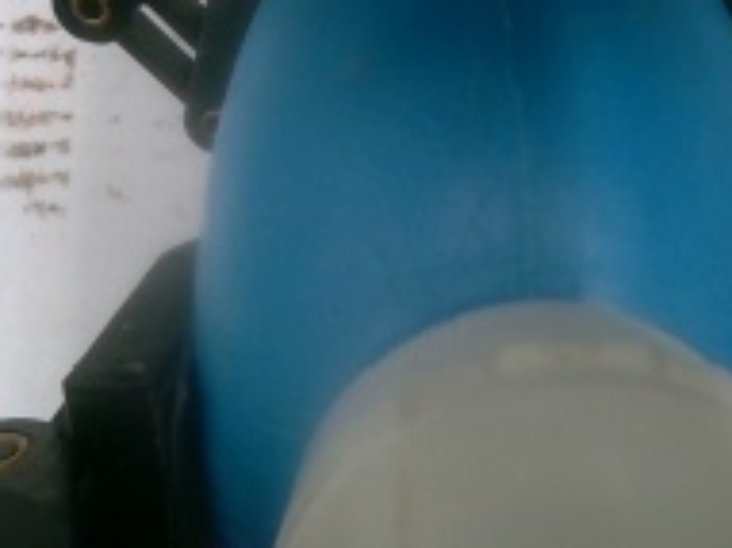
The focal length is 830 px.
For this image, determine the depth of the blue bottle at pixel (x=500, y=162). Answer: 6.9 cm.
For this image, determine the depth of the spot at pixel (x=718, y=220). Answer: 7.3 cm.
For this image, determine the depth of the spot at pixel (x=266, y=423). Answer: 7.4 cm.
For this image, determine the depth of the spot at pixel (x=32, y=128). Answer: 30.6 cm.
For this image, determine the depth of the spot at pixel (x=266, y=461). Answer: 7.4 cm.
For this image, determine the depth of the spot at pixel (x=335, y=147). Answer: 7.4 cm.
